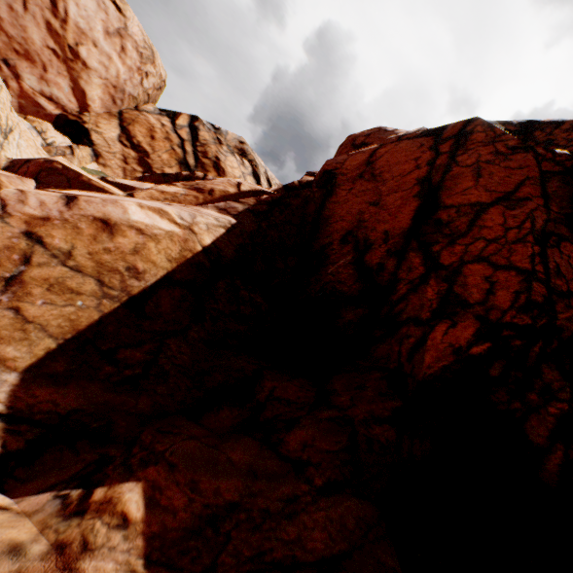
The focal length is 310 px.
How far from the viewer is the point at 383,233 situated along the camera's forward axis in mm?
10808

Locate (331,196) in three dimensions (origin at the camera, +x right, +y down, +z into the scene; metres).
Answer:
(1.83, -3.76, 12.95)

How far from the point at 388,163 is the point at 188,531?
1301 centimetres

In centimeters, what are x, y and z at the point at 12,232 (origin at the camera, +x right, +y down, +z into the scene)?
(-517, -101, 569)

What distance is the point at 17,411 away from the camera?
489 cm

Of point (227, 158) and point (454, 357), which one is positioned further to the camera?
point (227, 158)

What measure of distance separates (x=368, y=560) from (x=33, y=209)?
8.46 m

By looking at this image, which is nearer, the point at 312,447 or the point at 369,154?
the point at 312,447

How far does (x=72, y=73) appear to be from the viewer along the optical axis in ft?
87.7

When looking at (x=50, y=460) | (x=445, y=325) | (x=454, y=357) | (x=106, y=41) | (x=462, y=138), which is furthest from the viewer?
(x=106, y=41)

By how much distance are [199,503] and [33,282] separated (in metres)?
4.80

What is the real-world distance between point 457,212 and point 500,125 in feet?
20.4

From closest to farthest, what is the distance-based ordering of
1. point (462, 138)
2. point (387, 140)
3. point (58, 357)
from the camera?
point (58, 357) → point (462, 138) → point (387, 140)

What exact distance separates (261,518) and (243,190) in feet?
45.0

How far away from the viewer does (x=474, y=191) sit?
32.4 feet

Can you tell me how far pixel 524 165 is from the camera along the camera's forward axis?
9.86m

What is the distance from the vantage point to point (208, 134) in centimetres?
3523

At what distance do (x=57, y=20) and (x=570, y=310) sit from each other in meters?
38.0

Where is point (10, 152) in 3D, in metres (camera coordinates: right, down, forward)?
(-16.27, -7.91, 17.79)

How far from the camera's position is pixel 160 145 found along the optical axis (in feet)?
103

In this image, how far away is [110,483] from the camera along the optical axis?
4.18 metres

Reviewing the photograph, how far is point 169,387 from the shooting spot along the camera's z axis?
6.54m
